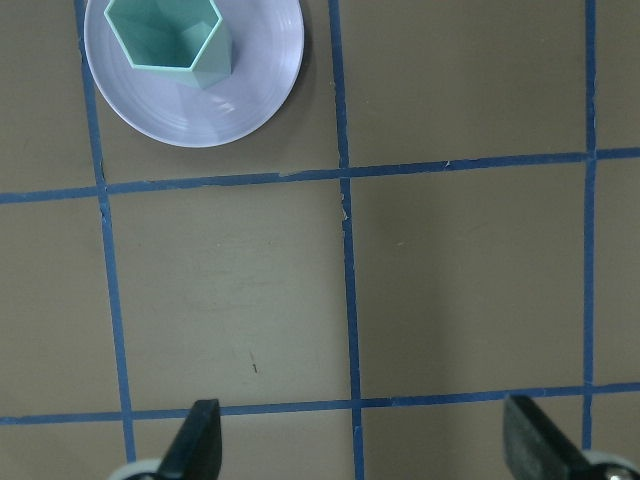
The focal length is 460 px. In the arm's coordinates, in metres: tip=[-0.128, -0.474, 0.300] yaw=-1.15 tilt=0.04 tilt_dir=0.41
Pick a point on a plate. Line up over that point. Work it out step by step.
Plate: pixel (181, 115)
Where the gripper would land: (337, 276)
Error right in the image ≈ -0.147 m
Error up in the image ≈ 0.162 m
Image right, in the arm's axes = (cos(yaw), sin(yaw)) = (cos(-1.15), sin(-1.15)) = (0.408, -0.913)
Image up, in the arm's axes = (-sin(yaw), cos(yaw)) = (0.913, 0.408)
Move = error right × image right + error up × image up = -0.147 × (0.408, -0.913) + 0.162 × (0.913, 0.408) = (0.088, 0.200) m
New position = tip + move = (-0.128, -0.474) + (0.088, 0.200) = (-0.040, -0.274) m
Length of the move = √(0.088² + 0.200²) = 0.219 m
Lined up to begin with (within 0.02 m)? 0.219 ≥ 0.02, so no
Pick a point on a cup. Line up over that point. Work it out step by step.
Cup: pixel (176, 40)
Where the gripper would land: (337, 276)
Error right in the image ≈ -0.148 m
Error up in the image ≈ 0.232 m
Image right, in the arm's axes = (cos(yaw), sin(yaw)) = (cos(-1.15), sin(-1.15)) = (0.408, -0.913)
Image up, in the arm's axes = (-sin(yaw), cos(yaw)) = (0.913, 0.408)
Move = error right × image right + error up × image up = -0.148 × (0.408, -0.913) + 0.232 × (0.913, 0.408) = (0.151, 0.230) m
New position = tip + move = (-0.128, -0.474) + (0.151, 0.230) = (0.023, -0.244) m
Length of the move = √(0.151² + 0.230²) = 0.275 m
Lined up to begin with (within 0.02 m)? 0.275 ≥ 0.02, so no
